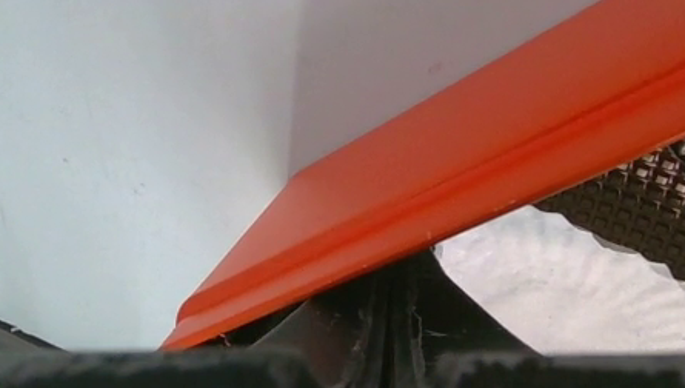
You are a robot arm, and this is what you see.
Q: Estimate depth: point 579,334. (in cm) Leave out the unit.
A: 15.7
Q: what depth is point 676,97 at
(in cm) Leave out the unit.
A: 7.0
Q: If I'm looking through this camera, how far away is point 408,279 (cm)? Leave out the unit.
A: 10.4
